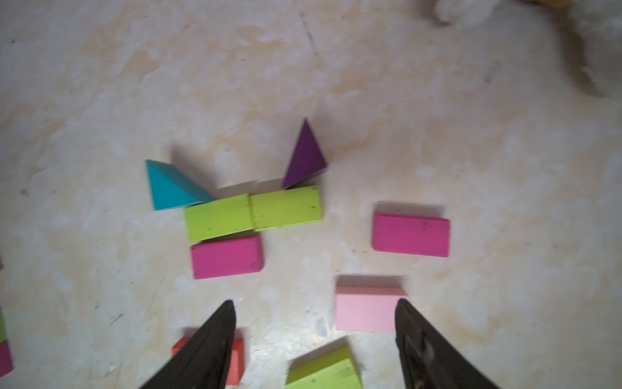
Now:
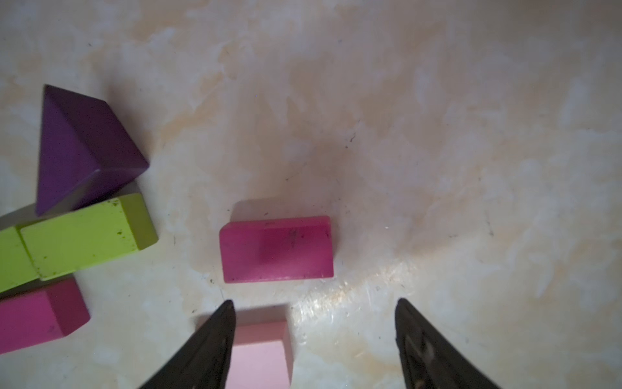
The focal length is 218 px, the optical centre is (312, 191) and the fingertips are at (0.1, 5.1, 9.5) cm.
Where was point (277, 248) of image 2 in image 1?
[414, 232]
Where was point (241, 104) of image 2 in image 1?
[393, 139]
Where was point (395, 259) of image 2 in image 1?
[484, 255]
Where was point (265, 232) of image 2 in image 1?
[407, 220]
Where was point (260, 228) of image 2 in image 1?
[404, 217]
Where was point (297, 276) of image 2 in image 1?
[424, 252]
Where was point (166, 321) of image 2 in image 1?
[316, 275]
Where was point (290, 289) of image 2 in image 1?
[408, 265]
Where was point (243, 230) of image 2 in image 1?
[392, 217]
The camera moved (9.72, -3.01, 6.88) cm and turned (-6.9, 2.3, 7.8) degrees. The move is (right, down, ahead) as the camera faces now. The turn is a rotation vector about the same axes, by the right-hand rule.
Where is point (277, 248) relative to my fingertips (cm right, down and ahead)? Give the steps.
In image 1: (414, 232)
Lens distortion: small
Corrected for the turn = (414, 232) rotated by (6.9, -2.3, -7.8) degrees = (405, 192)
Shift in x = 405 - 277 = 128 px
Pixels from centre = 405 - 312 = 93 px
Depth = (focal length · move right - pixels from centre · move ahead) / shift = (218 · 9.72 - 93 · 6.88) / 128 = (2118.96 - 639.84) / 128 = 1479.12 / 128 = 11.6 cm
Right of the camera ≈ -1.9 cm
Down from the camera ≈ 2.8 cm
From the fingertips = (right, down, depth) - fingertips = (-1.9, 2.8, 11.6) - (0.1, 5.1, 9.5) = (-2.0, -2.3, 2.1) cm
Between the fingers? no
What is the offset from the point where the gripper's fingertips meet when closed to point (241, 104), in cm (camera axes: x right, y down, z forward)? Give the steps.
In image 1: (393, 139)
Lens distortion: small
Corrected for the turn = (393, 139) rotated by (6.9, -2.3, -7.8) degrees = (376, 101)
Shift in x = 376 - 241 = 135 px
Pixels from centre = 376 - 312 = 64 px
Depth = (focal length · move right - pixels from centre · move ahead) / shift = (218 · 9.72 - 64 · 6.88) / 135 = (2118.96 - 440.32) / 135 = 1678.64 / 135 = 12.4 cm
Right of the camera ≈ -4.0 cm
Down from the camera ≈ -4.6 cm
From the fingertips = (right, down, depth) - fingertips = (-4.0, -4.6, 12.4) - (0.1, 5.1, 9.5) = (-4.1, -9.7, 2.9) cm
Between the fingers? no
